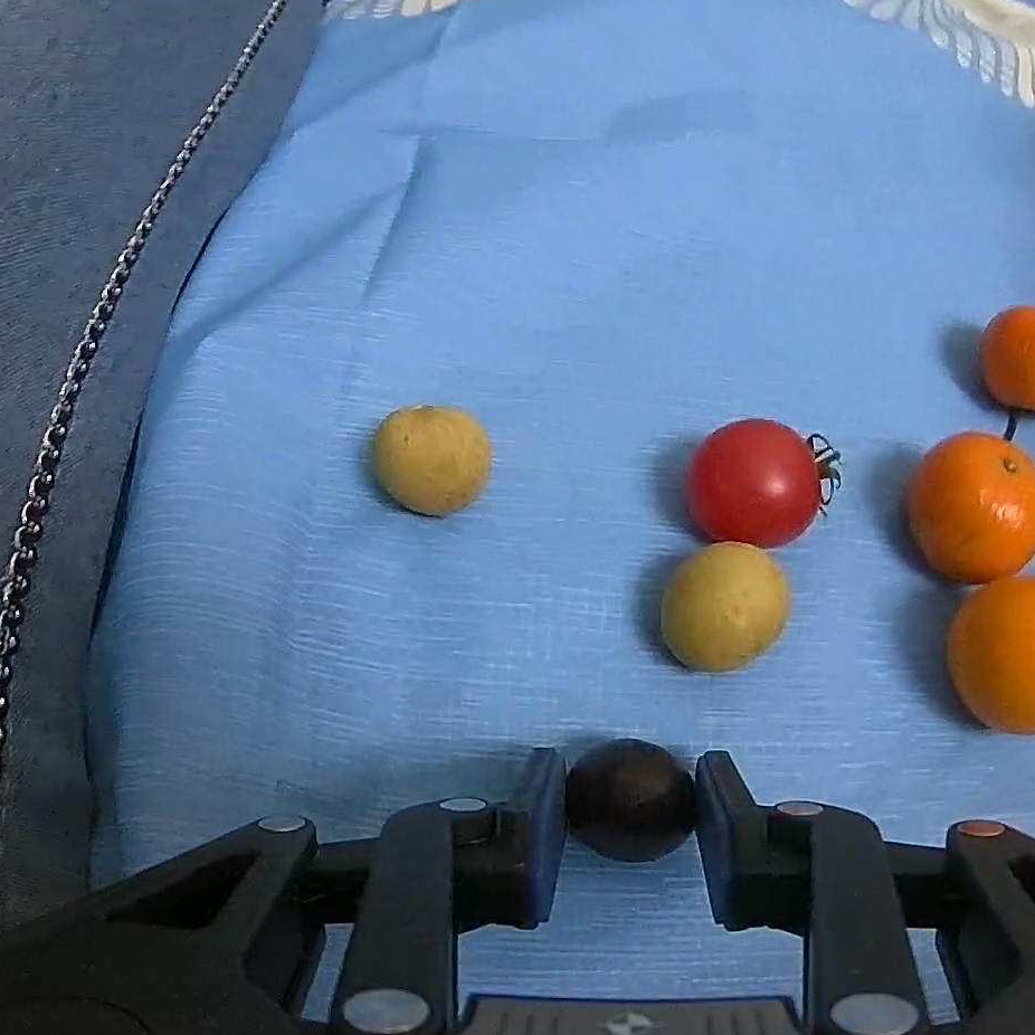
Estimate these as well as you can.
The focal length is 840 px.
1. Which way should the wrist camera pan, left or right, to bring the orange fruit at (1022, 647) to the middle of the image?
Right.
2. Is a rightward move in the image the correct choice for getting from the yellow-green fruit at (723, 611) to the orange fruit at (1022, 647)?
Yes.
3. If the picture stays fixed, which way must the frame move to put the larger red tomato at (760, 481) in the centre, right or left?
Right.
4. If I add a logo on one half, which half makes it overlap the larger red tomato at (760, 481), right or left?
Right.
